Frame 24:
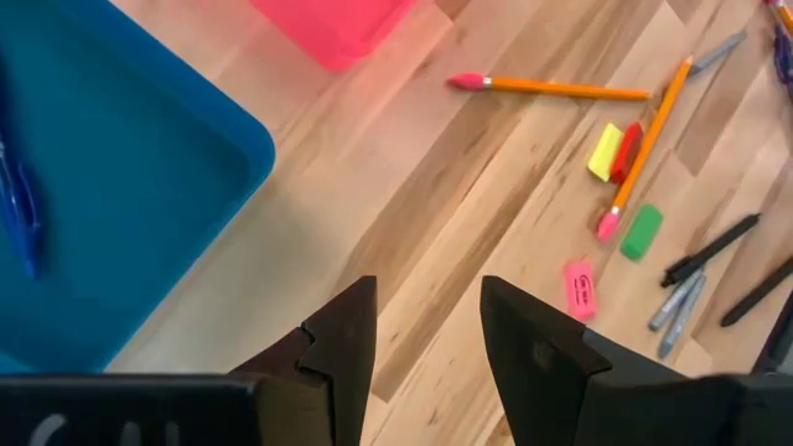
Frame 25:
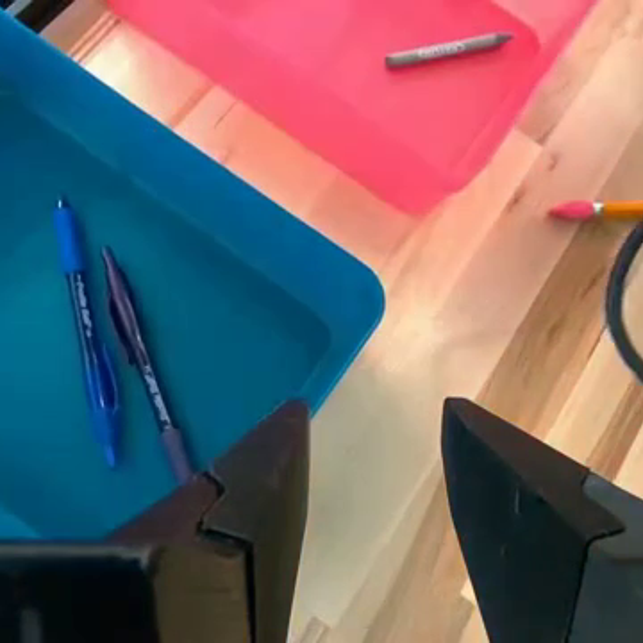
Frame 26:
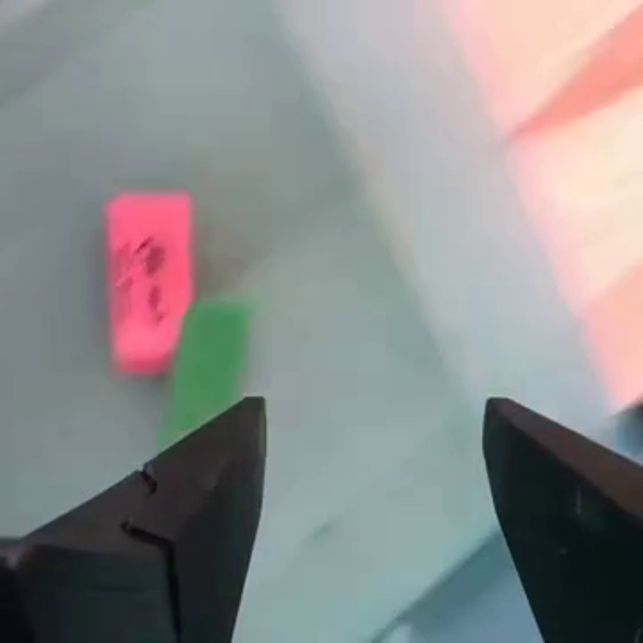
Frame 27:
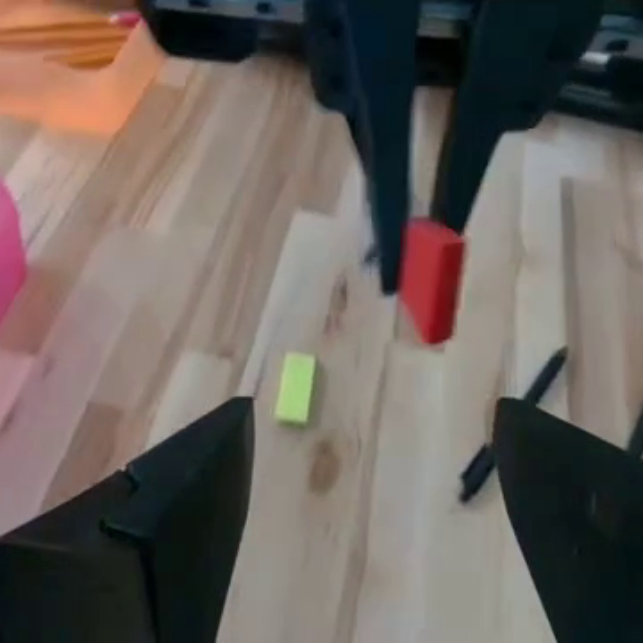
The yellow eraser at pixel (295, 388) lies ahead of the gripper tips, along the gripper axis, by 24.9 centimeters.
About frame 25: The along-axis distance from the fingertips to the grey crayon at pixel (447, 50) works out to 30.0 centimeters.
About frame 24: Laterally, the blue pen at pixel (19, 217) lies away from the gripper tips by 21.4 centimeters to the left.
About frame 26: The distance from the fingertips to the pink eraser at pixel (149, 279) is 9.2 centimeters.
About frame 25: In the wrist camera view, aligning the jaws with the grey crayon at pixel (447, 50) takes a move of 6.0 centimeters to the right and 9.5 centimeters up.
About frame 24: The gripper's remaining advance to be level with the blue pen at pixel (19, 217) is 10.4 centimeters.
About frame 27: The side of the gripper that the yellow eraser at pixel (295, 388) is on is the left.
